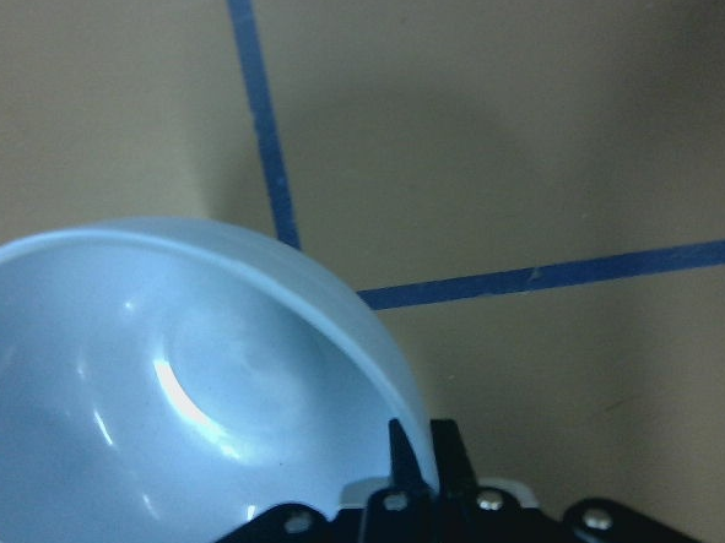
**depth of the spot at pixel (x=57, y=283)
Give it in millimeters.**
~168 millimetres

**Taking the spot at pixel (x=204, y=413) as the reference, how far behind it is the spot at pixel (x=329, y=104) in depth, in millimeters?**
~36 millimetres

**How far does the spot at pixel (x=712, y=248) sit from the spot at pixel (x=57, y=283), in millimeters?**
~243 millimetres

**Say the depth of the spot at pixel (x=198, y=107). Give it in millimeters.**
~252 millimetres

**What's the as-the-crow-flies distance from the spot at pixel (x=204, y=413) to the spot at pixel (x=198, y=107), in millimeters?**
~133 millimetres

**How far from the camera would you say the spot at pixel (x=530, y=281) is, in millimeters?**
~254 millimetres

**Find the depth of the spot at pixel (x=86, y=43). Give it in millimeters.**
~250 millimetres

